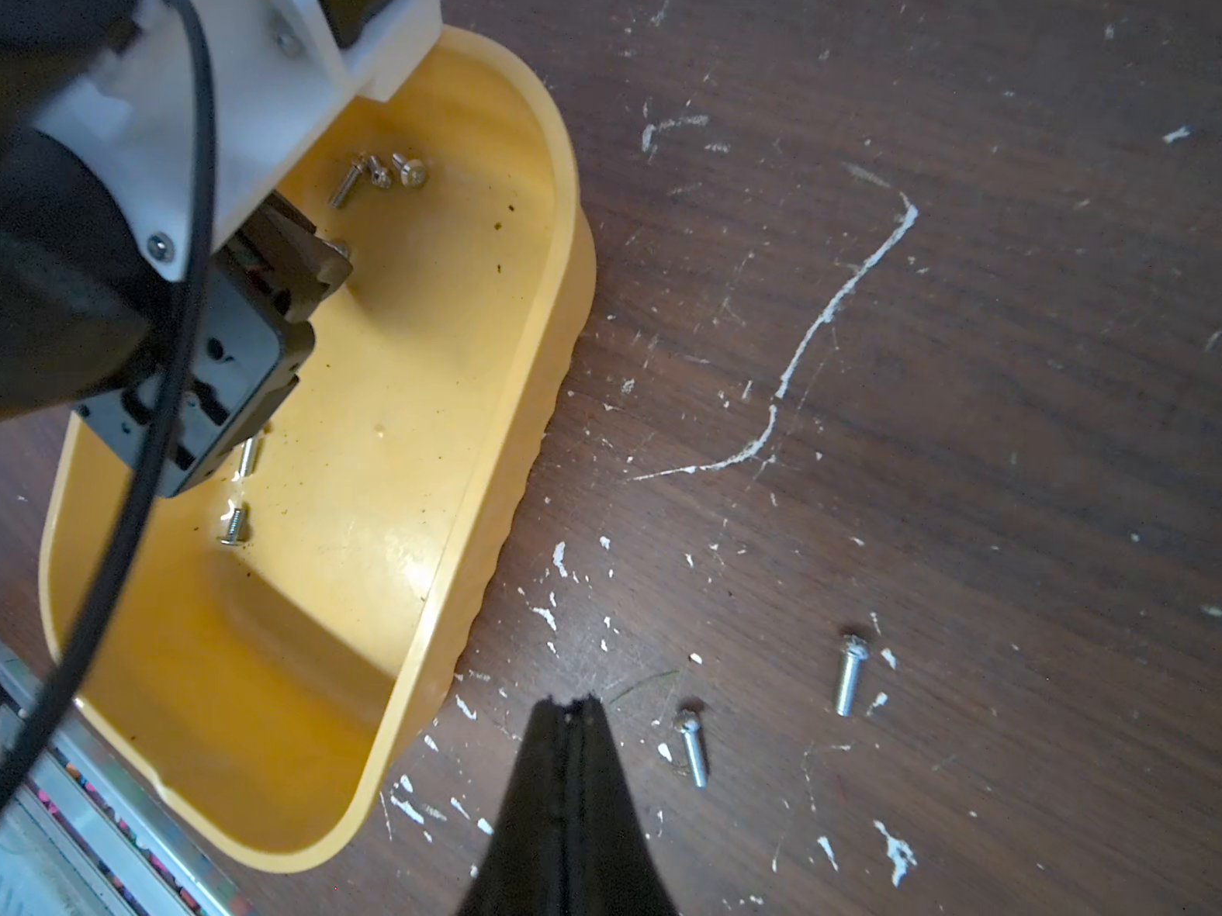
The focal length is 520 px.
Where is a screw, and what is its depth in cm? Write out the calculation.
Position in the image: (853, 652)
Edges: (847, 716), (857, 636)
Span in the image = √((857 − 847)² + (716 − 636)²) = 81 px
True span ≈ 2.5 cm
Depth = focal length × true span ÷ span in the image = 520 × 2.5 ÷ 81 = 16.0 cm
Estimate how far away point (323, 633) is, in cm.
23.5
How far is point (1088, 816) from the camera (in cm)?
15.1
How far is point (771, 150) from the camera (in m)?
0.176
